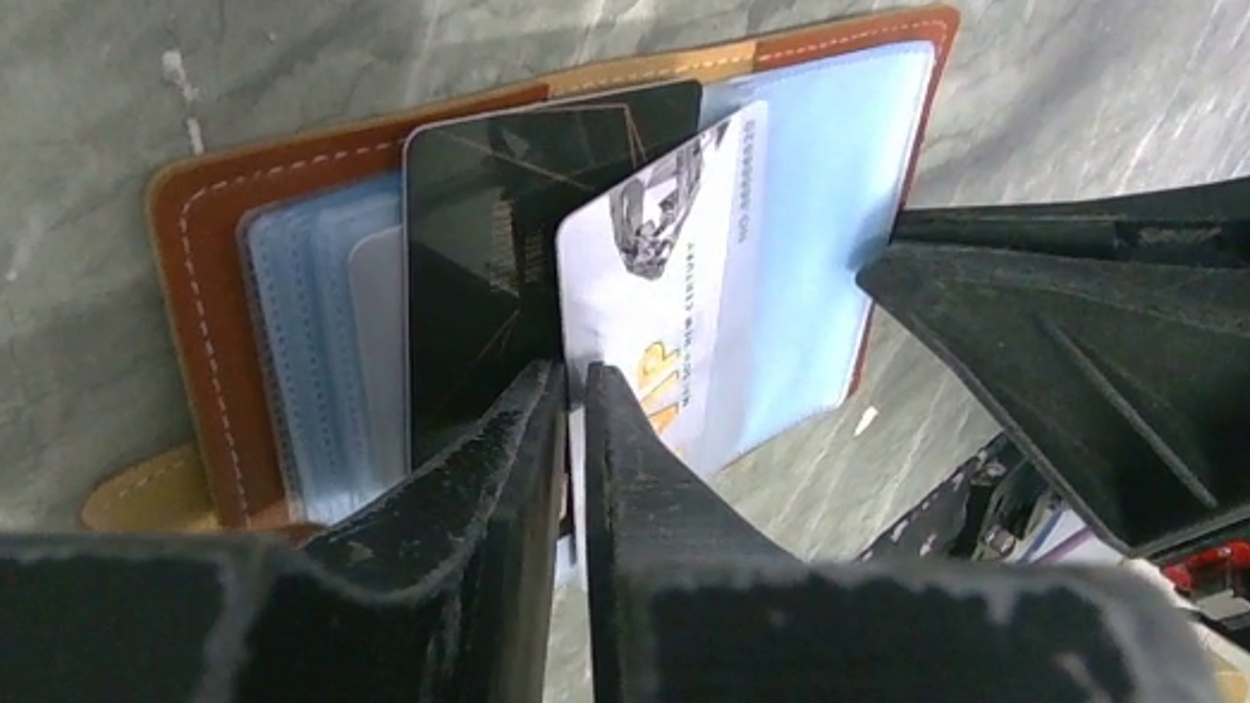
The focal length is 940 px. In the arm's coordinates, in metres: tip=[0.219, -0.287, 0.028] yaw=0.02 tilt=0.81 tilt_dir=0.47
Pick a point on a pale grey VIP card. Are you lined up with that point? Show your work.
Pale grey VIP card: pixel (378, 261)
Going straight down, the gripper lands at: (527, 324)
Error right in the image ≈ -0.029 m
Error up in the image ≈ 0.028 m
Image right, in the arm's axes = (cos(yaw), sin(yaw)) = (cos(0.02), sin(0.02)) = (1.000, 0.020)
Image up, in the arm's axes = (-sin(yaw), cos(yaw)) = (-0.020, 1.000)
Move = error right * image right + error up * image up = -0.029 * (1.000, 0.020) + 0.028 * (-0.020, 1.000) = (-0.030, 0.027) m
Target = tip + move = (0.219, -0.287) + (-0.030, 0.027) = (0.189, -0.260) m
Length of the move = sqrt((-0.030)^2 + 0.027^2) = 0.040 m
Lined up (within 0.02 m)? 0.040 >= 0.02, so no
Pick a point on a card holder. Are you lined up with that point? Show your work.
Card holder: pixel (201, 197)
Going straight down, the gripper lands at: (527, 324)
Error right in the image ≈ -0.049 m
Error up in the image ≈ 0.044 m
Image right, in the arm's axes = (cos(yaw), sin(yaw)) = (cos(0.02), sin(0.02)) = (1.000, 0.020)
Image up, in the arm's axes = (-sin(yaw), cos(yaw)) = (-0.020, 1.000)
Move = error right * image right + error up * image up = -0.049 * (1.000, 0.020) + 0.044 * (-0.020, 1.000) = (-0.050, 0.043) m
Target = tip + move = (0.219, -0.287) + (-0.050, 0.043) = (0.169, -0.244) m
Length of the move = sqrt((-0.050)^2 + 0.043^2) = 0.066 m
Lined up (within 0.02 m)? 0.066 >= 0.02, so no
